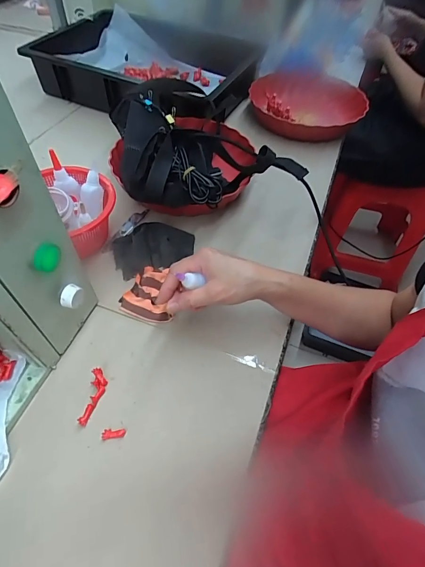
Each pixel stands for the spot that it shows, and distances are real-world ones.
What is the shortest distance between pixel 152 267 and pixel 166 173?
12.9 cm

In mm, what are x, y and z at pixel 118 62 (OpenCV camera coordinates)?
(-235, -556, 868)

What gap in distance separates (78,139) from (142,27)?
38.6 centimetres

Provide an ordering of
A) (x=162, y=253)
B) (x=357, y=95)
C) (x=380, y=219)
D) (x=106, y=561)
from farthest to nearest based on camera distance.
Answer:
(x=380, y=219) > (x=357, y=95) > (x=162, y=253) > (x=106, y=561)

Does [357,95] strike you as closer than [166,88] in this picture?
No

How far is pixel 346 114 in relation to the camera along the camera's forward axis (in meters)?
0.755

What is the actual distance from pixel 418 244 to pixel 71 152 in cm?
106.1

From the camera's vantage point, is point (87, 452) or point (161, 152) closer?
point (87, 452)

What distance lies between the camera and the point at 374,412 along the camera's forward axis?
0.284m

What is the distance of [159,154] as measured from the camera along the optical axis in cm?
45.9

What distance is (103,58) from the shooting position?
33.52 inches

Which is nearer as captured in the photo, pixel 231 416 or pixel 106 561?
pixel 106 561

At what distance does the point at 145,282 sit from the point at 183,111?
347 millimetres

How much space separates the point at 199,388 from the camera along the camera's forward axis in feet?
1.349

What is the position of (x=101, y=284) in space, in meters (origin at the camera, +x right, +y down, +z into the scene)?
(-0.153, 0.002, 0.474)

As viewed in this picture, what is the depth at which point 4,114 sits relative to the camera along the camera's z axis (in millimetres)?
251

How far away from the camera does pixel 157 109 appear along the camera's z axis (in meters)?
0.547

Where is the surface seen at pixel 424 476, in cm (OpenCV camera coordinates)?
(14.2, 12.9, 23.0)

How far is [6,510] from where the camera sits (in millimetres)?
322

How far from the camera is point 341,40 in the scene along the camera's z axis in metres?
0.952

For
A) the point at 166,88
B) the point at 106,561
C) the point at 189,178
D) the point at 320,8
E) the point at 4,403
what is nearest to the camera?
the point at 106,561

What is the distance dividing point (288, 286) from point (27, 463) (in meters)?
0.325

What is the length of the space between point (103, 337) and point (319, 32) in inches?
36.94
